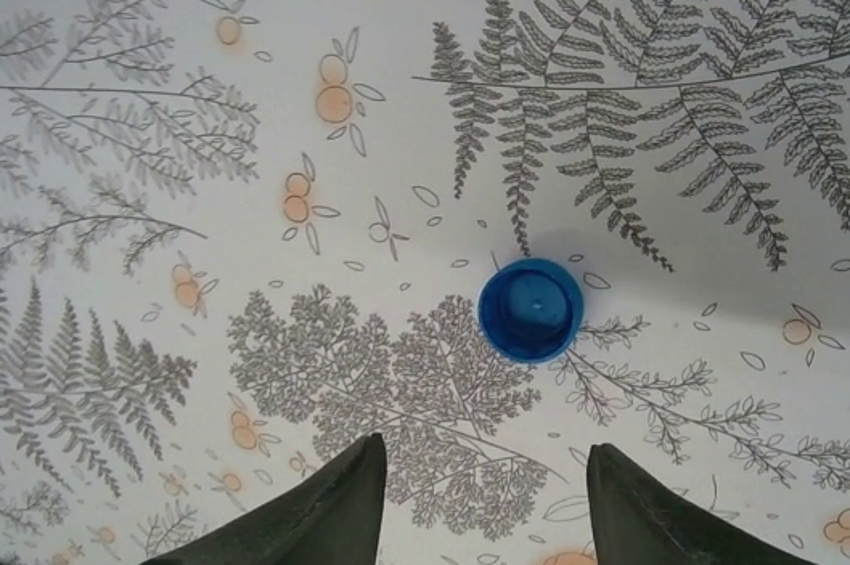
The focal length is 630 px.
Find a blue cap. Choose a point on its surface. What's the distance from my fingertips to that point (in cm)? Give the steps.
Where the fingertips would meet: at (485, 452), depth ≈ 14.9 cm
Blue cap: at (531, 302), depth ≈ 19.4 cm
Ahead = object depth - fingertip depth = 19.4 - 14.9 = 4.5 cm
Right of the fingertips ≈ 1.3 cm
Down from the fingertips ≈ -4.0 cm
Distance = √(ahead² + right² + down²) = √(4.5² + 1.3² + (-4.0)²) = 6.2 cm
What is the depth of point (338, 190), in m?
0.208
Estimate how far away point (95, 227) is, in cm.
24.3
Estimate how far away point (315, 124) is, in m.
0.203
